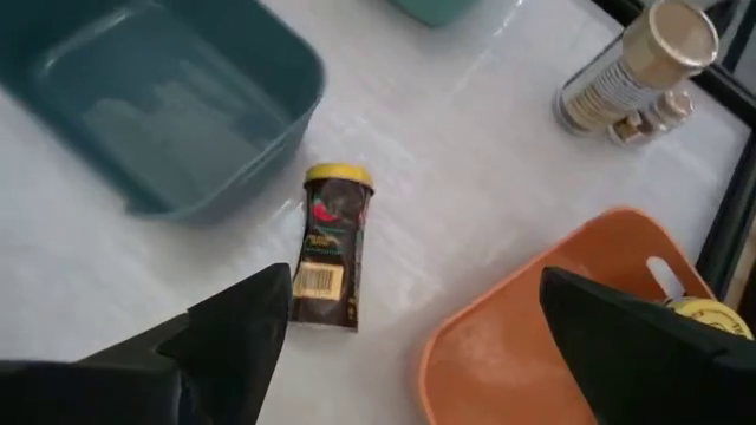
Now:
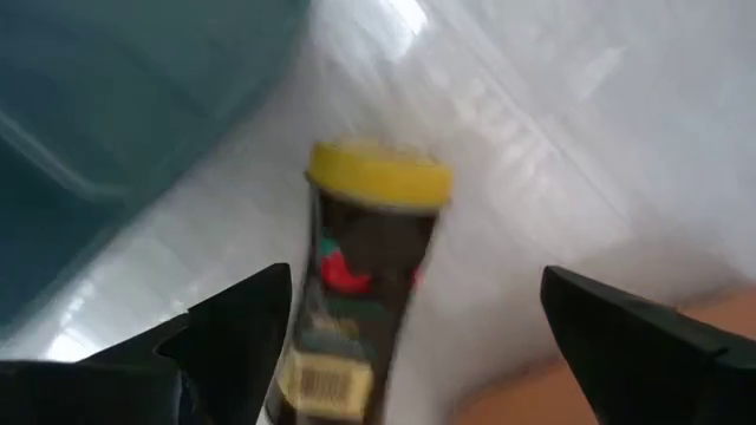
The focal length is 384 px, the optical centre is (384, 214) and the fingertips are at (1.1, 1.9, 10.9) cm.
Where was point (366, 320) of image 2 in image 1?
[339, 237]
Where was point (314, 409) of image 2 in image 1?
[312, 295]
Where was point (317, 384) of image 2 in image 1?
[313, 279]
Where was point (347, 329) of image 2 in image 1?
[329, 242]
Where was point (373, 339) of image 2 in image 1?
[343, 247]
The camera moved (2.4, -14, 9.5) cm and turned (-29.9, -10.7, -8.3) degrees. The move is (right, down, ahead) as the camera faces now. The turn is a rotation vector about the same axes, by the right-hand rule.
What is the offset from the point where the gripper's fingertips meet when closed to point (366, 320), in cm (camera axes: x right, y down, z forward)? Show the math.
In image 1: (339, 237)
Lens distortion: small
With the camera's turn undone = (339, 237) rotated by (29.9, 10.7, 8.3) degrees = (424, 21)
Parallax in y = 21 - 320 = -299 px
Pixels from centre = 21 - 214 = -193 px
Depth = (focal length * move down - pixels from centre * move ahead) / parallax = (384 * (-14) - (-193) * 9.5) / (-299) = (-5376 - (-1833.5)) / (-299) = -3542.5 / (-299) = 11.8 cm
Right of the camera = (x - centre x) * depth / focal length = (366 - 384) * 11.8 / 384 = -0.6 cm
Down from the camera = (y - centre y) * depth / focal length = (320 - 214) * 11.8 / 384 = 3.3 cm
From the fingertips = (right, down, depth) - fingertips = (-0.6, 3.3, 11.8) - (1.1, 1.9, 10.9) = (-1.7, 1.4, 0.9) cm
Between the fingers? maybe
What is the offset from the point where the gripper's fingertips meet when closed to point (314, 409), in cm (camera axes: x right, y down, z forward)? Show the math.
In image 1: (312, 295)
Lens distortion: small
With the camera's turn undone = (312, 295) rotated by (29.9, 10.7, 8.3) degrees = (389, 83)
Parallax in y = 83 - 409 = -326 px
Pixels from centre = 83 - 214 = -131 px
Depth = (focal length * move down - pixels from centre * move ahead) / parallax = (384 * (-14) - (-131) * 9.5) / (-326) = (-5376 - (-1244.5)) / (-326) = -4131.5 / (-326) = 12.7 cm
Right of the camera = (x - centre x) * depth / focal length = (314 - 384) * 12.7 / 384 = -2.3 cm
Down from the camera = (y - centre y) * depth / focal length = (409 - 214) * 12.7 / 384 = 6.4 cm
From the fingertips = (right, down, depth) - fingertips = (-2.3, 6.4, 12.7) - (1.1, 1.9, 10.9) = (-3.4, 4.5, 1.8) cm
Between the fingers? no
